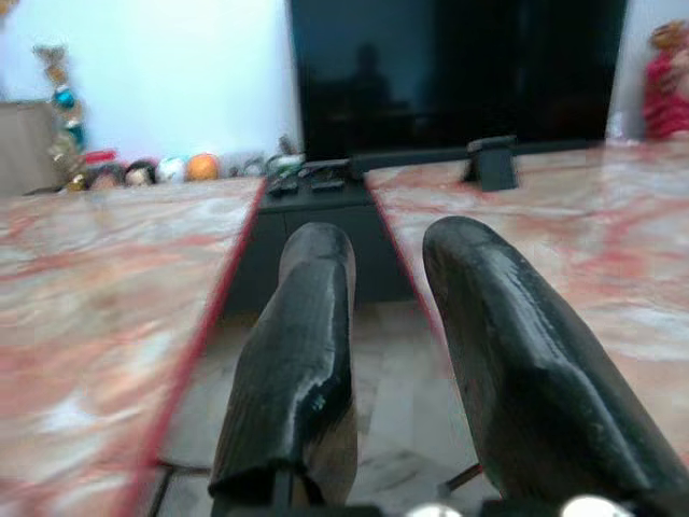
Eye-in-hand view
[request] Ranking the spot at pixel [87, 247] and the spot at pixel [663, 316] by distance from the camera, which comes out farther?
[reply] the spot at pixel [87, 247]
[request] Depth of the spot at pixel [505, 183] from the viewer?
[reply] approx. 64.4 centimeters
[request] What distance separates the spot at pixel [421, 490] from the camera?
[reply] approx. 96.9 centimeters
